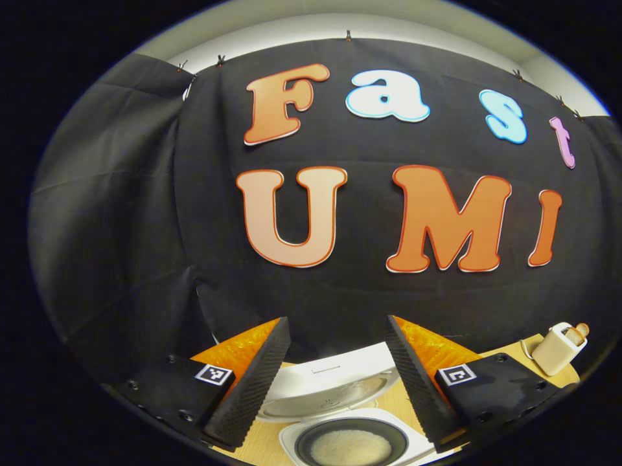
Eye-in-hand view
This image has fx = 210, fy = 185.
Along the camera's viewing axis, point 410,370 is 7.5 centimeters out.
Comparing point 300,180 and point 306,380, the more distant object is point 300,180.
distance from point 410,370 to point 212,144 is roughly 76.9 centimeters
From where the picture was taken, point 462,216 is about 42.7 centimeters away.
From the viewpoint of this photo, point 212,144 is 58.9 centimeters away.
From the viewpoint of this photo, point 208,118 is 57.2 centimeters away.
